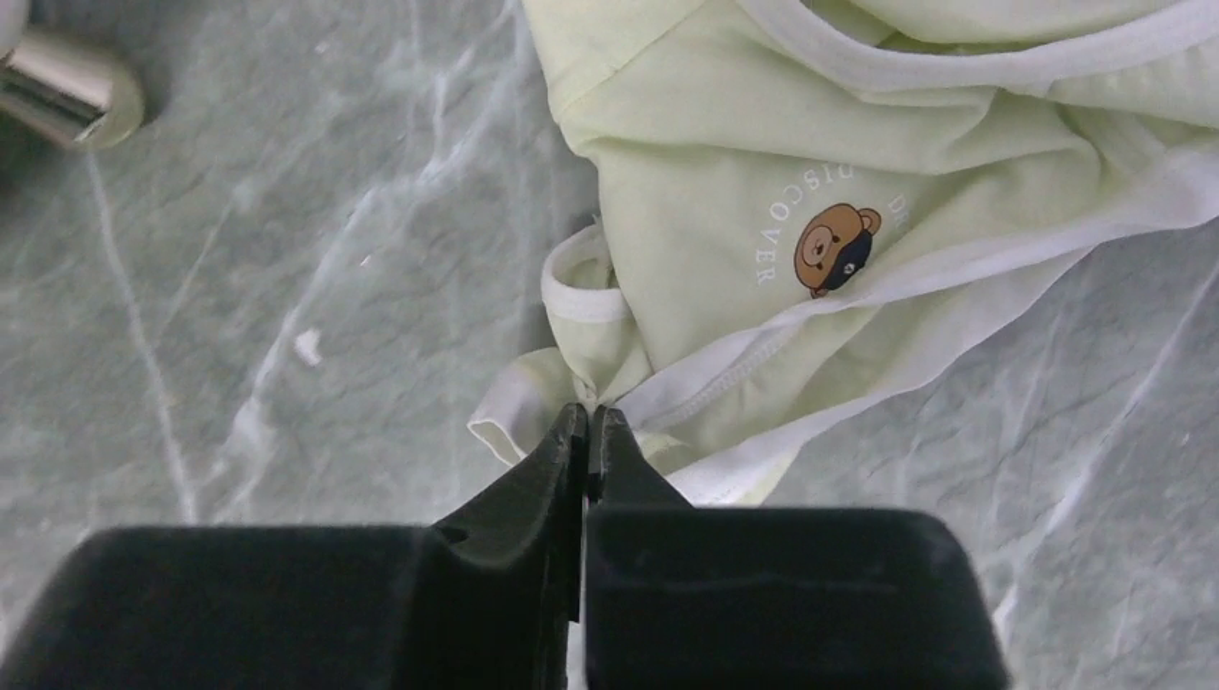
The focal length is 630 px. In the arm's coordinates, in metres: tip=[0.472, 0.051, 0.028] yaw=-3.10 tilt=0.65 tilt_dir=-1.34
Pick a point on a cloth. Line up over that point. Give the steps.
Cloth: at (866, 178)
Spot straight below the gripper: (607, 400)
Offset right in the picture ≈ 0.058 m
Offset up in the picture ≈ 0.056 m
Picture right, in the arm's axes = (cos(yaw), sin(yaw)) = (cos(-3.10), sin(-3.10)) = (-0.999, -0.042)
Picture up, in the arm's axes = (-sin(yaw), cos(yaw)) = (0.042, -0.999)
Move = offset right · picture right + offset up · picture up = 0.058 · (-0.999, -0.042) + 0.056 · (0.042, -0.999) = (-0.056, -0.058) m
Goal = tip + move = (0.472, 0.051) + (-0.056, -0.058) = (0.416, -0.007) m
Length of the move = √((-0.056)² + (-0.058)²) = 0.081 m
Already lined up (within 0.02 m)? 0.081 ≥ 0.02, so no
